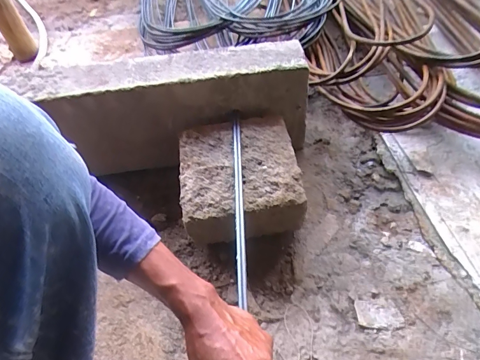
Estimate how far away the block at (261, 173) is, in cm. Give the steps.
Edges: (179, 196), (306, 196)
True size ≈ 22.6 cm
Size in the image = 306 - 179 = 127 px
Focal length ≈ 360 px
Distance from the camera = focal length · true size / size in the image = 360 · 22.6 / 127 = 64.1 cm
